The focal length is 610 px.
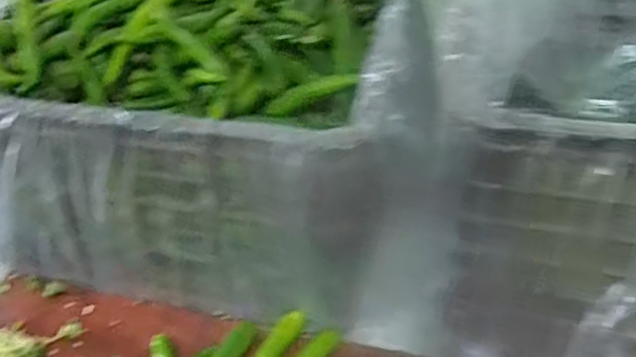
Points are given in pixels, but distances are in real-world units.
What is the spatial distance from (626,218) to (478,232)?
10.4 cm

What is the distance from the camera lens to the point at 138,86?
64.0 cm

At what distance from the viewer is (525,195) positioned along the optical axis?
50.0cm

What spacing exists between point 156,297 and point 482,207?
35.3cm

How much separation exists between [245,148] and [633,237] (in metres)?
0.30

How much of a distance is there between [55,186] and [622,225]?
49.4 centimetres

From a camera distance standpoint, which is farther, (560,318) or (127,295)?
(127,295)

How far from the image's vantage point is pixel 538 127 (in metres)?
0.46

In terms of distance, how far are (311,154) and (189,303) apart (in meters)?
0.26

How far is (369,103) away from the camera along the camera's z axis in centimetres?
51.4

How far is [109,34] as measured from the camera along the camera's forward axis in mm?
644

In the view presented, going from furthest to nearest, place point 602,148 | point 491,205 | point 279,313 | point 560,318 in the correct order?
point 279,313 > point 560,318 > point 491,205 > point 602,148

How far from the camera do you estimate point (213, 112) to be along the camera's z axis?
57.8 centimetres

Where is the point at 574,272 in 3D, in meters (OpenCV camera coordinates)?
(0.207, 0.077, 0.545)

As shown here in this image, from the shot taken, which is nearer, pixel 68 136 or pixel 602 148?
pixel 602 148

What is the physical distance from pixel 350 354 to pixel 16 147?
15.11 inches

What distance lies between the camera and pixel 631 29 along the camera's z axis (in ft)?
2.33

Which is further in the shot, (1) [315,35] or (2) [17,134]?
(1) [315,35]

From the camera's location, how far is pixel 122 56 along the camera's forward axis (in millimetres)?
622

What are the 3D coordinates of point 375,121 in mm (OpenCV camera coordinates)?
(43, -45, 501)

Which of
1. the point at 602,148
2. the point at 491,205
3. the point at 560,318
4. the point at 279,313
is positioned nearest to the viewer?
the point at 602,148

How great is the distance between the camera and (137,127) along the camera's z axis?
496 millimetres

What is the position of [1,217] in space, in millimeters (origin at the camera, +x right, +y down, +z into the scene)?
(-341, 42, 618)
